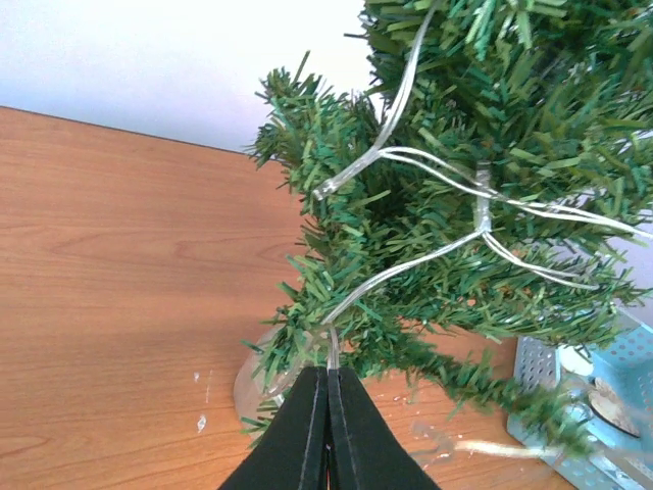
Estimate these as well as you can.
**The point at (629, 441) and the point at (153, 247): which one is nearer to the camera?**
point at (153, 247)

**What's the camera's distance to the point at (91, 453) (mm)?**
262

**Which of the two, the point at (229, 139) or the point at (128, 44), is further from the camera?**
point at (229, 139)

**Need to know if the point at (346, 177) is further from the camera than the point at (574, 321).**
No.

**What's the as-the-crow-flies distance from the point at (346, 177) to the point at (153, 247) (mm)?**
326

